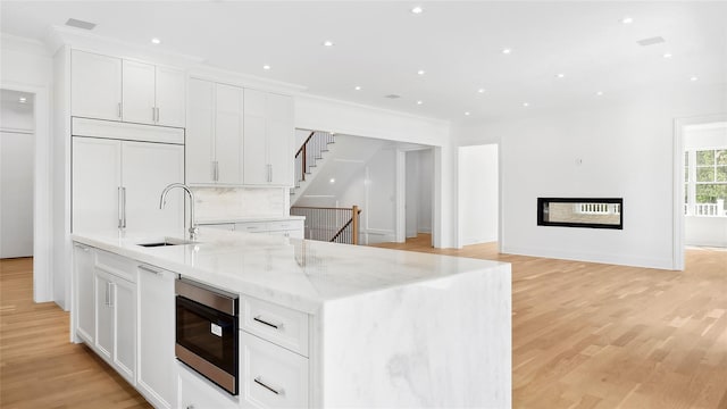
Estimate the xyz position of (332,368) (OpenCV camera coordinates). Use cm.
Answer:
(-9, 46, 128)

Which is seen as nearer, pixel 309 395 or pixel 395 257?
pixel 309 395

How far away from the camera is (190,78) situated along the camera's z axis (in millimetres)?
5543

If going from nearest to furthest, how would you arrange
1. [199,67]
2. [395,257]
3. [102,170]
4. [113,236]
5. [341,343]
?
1. [341,343]
2. [395,257]
3. [113,236]
4. [102,170]
5. [199,67]

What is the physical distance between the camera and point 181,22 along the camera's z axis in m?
4.15

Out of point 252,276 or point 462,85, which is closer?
point 252,276

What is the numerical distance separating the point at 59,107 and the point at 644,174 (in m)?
8.06

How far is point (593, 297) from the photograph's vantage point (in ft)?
16.7

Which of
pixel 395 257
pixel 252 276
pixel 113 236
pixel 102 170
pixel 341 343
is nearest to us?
pixel 341 343

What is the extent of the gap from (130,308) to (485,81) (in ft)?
17.3

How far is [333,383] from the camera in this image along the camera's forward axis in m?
1.28

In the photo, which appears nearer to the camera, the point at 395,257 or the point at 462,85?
the point at 395,257

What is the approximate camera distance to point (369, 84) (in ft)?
21.1

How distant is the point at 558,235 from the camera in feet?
27.1

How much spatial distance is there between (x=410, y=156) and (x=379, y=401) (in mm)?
11975

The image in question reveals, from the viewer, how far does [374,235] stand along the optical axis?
1139cm

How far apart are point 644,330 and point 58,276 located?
567 centimetres

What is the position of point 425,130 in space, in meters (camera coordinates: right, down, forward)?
(1.25, -1.50, 9.19)

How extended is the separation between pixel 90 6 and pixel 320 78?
288cm

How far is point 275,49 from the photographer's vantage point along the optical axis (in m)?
4.93

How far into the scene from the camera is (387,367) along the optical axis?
1416 mm

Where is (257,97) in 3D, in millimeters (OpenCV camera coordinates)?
(-1441, -1456, 6180)

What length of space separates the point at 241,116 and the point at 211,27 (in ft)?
5.87
